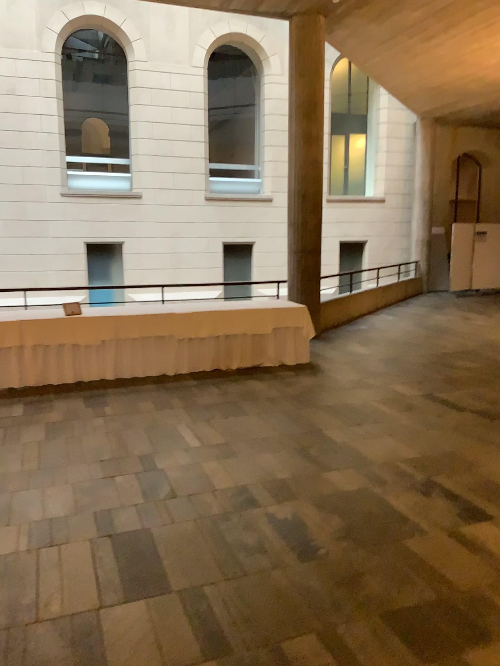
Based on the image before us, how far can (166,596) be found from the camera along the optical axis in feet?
8.03

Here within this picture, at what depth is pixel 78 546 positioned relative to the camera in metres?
2.85

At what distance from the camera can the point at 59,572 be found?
8.62 ft

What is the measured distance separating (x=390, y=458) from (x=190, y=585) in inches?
78.7

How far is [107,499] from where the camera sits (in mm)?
3363

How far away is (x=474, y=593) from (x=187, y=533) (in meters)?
1.43

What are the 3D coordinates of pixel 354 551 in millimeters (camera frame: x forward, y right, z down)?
(2803, 530, 1140)

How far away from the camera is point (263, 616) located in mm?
2318

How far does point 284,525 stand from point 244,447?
1206 millimetres

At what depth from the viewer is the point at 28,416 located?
195 inches

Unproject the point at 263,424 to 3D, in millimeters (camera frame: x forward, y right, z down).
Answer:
(4777, 121, 846)

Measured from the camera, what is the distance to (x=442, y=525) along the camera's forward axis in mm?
3066

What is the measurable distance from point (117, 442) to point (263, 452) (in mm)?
1142

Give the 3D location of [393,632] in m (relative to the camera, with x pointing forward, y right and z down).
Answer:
(2.23, 0.58, 1.23)

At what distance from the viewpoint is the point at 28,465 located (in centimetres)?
385

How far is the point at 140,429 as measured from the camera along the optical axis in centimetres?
463

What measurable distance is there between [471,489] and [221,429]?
2.00m
